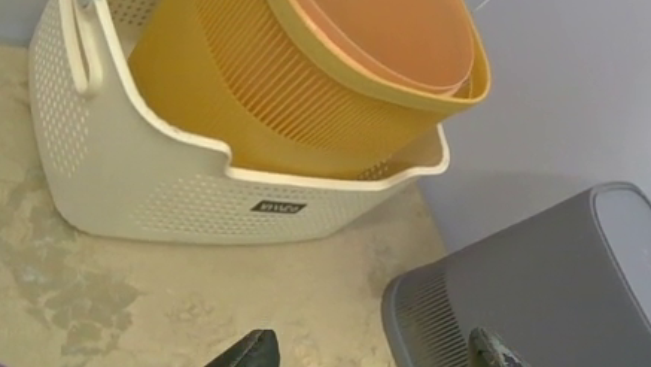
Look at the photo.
The yellow basket seen at [243, 78] lies ahead of the gripper tips, along the gripper axis, by 33 cm.
Measured from the fingertips, the white basket seen at [146, 182] is 43 cm away.
